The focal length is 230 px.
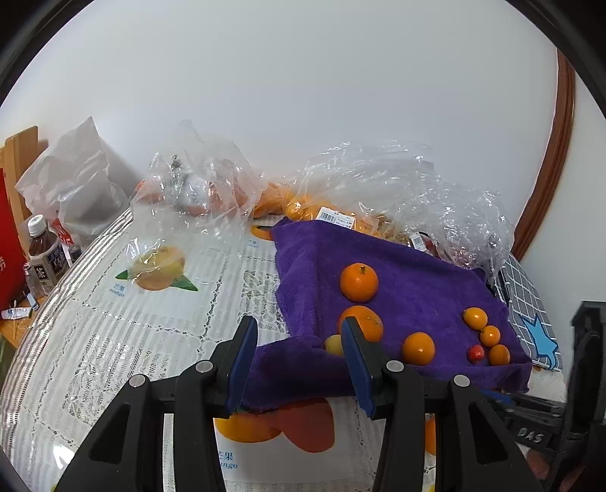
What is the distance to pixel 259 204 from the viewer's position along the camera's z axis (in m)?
0.33

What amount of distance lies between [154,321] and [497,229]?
53.4 centimetres

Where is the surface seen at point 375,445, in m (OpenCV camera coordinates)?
(0.056, 0.137, 0.125)

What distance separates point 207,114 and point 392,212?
1.262ft

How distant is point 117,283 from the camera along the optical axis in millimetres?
173

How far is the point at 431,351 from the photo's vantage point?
7.05 inches

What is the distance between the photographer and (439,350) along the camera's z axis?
8.46 inches

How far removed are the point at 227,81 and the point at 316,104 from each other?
0.543 feet

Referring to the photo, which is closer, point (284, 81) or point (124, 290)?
point (124, 290)

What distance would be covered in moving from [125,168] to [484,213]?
73.3 centimetres

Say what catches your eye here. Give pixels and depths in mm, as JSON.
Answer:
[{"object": "purple towel", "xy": [416, 298], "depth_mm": 282}, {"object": "plastic bags", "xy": [398, 181], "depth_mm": 390}, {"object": "tablecloth", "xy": [113, 340], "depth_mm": 131}]

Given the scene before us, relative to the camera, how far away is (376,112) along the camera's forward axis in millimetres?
346

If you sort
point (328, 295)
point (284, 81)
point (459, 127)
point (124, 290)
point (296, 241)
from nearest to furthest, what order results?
point (124, 290) → point (328, 295) → point (296, 241) → point (284, 81) → point (459, 127)

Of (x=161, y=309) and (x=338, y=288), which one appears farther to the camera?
(x=338, y=288)

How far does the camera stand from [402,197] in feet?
1.29

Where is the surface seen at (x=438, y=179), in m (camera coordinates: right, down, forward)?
(0.276, -0.164, 0.383)

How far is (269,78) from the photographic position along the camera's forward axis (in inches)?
12.06

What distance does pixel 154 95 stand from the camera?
294mm
